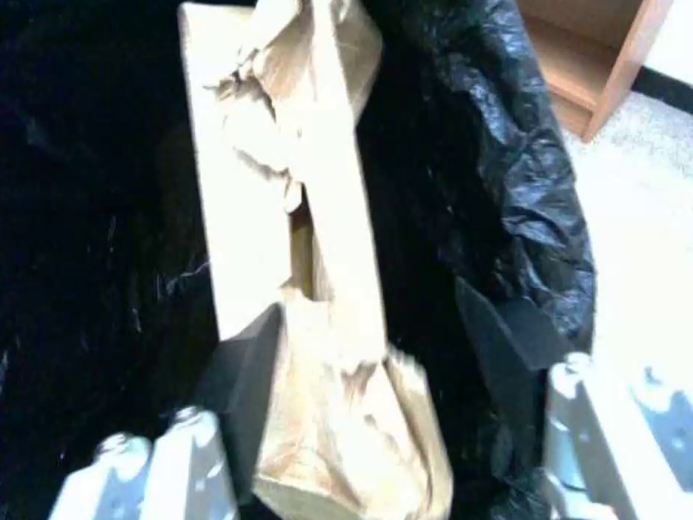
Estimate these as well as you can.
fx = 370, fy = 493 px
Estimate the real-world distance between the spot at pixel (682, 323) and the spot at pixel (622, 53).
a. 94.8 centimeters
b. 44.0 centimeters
b
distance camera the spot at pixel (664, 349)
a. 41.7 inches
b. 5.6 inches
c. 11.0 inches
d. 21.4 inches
d
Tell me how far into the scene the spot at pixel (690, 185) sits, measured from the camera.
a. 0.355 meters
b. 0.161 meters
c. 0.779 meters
c
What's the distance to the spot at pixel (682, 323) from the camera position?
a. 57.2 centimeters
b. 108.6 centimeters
a
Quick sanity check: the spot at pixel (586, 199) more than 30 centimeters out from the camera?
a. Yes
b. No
a
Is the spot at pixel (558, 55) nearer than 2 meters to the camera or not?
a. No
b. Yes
b
